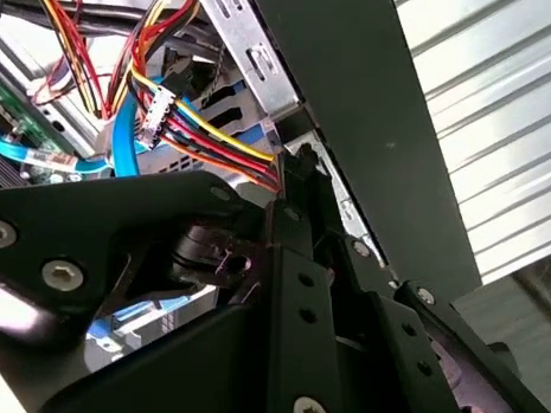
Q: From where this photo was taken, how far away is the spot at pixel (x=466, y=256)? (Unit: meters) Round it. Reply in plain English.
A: The spot at pixel (x=466, y=256) appears at a camera distance of 0.21 meters.
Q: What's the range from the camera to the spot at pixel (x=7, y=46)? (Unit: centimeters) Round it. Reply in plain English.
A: Measured from the camera, the spot at pixel (x=7, y=46) is 28 centimeters away.
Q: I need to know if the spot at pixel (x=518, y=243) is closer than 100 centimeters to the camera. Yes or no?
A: yes
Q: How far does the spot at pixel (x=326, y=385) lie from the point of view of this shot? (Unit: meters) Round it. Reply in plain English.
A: In this image, the depth of the spot at pixel (x=326, y=385) is roughly 0.07 meters.
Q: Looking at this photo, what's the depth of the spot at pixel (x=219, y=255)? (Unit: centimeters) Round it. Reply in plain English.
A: The estimated depth of the spot at pixel (x=219, y=255) from the camera is 11 centimeters.
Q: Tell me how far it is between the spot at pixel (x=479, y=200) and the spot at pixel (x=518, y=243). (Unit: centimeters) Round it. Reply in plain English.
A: The spot at pixel (x=479, y=200) and the spot at pixel (x=518, y=243) are 9 centimeters apart.
